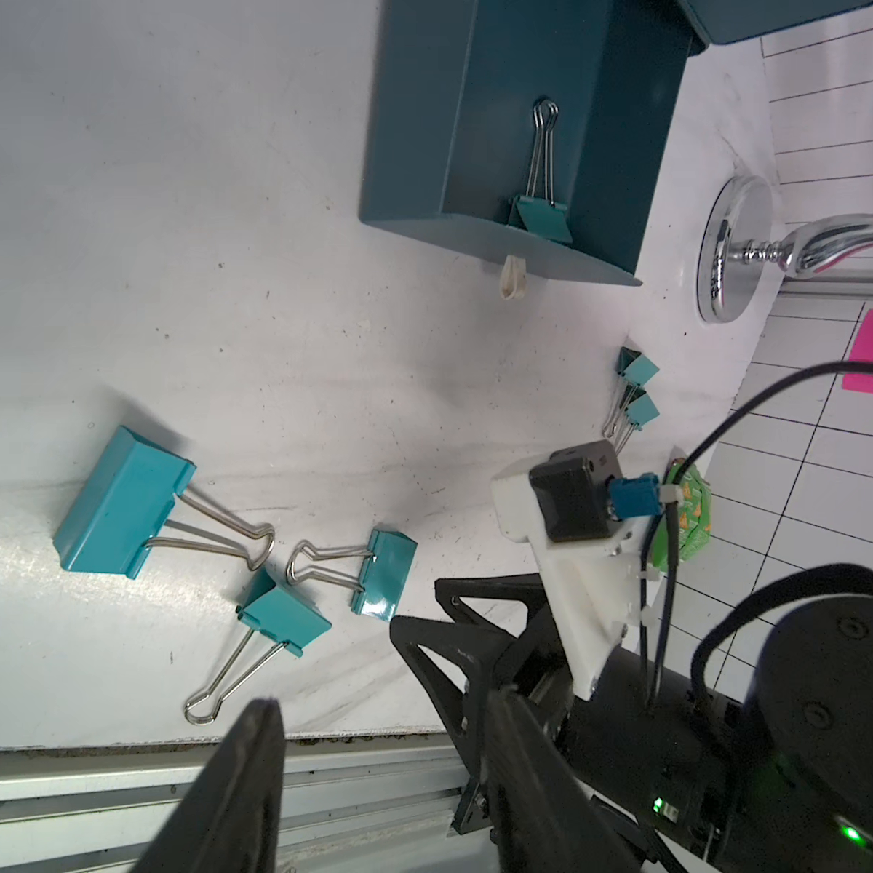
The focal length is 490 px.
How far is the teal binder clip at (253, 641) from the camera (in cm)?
24.8
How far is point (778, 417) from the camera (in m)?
0.761
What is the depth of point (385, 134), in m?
0.230
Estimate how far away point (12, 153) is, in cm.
15.9
